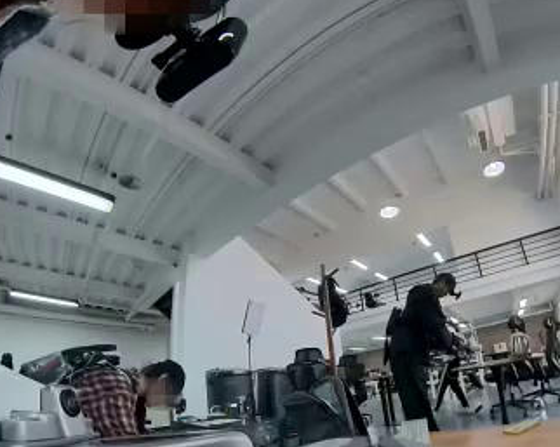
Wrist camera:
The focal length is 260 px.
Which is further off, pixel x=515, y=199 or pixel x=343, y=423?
Pixel x=515, y=199
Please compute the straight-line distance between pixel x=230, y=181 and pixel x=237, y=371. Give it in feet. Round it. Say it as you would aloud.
Seven feet
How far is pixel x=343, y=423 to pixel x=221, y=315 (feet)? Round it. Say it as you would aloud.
Nine feet
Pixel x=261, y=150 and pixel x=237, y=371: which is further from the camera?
Pixel x=237, y=371
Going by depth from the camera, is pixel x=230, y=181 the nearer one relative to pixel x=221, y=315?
Yes
